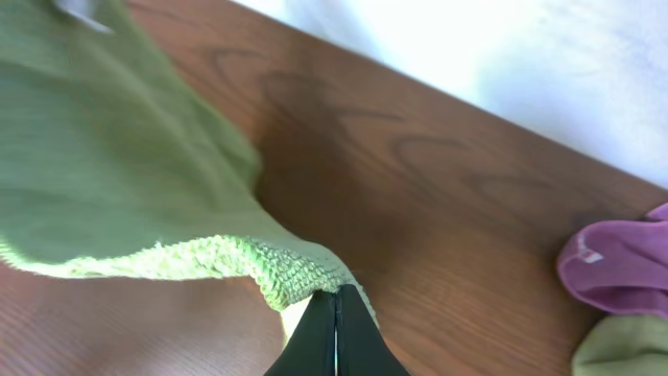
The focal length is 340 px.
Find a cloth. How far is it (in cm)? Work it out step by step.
Location: (613, 259)
Endpoints: (612, 220), (612, 312)
Size in pixels = 312 - 220 = 92 px
True size ~ 10.5 cm
Distance from the camera = focal length * true size / size in pixels = 340 * 10.5 / 92 = 38.8 cm
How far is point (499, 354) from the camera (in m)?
0.36
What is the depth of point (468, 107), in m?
0.46
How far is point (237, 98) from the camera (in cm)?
45.7
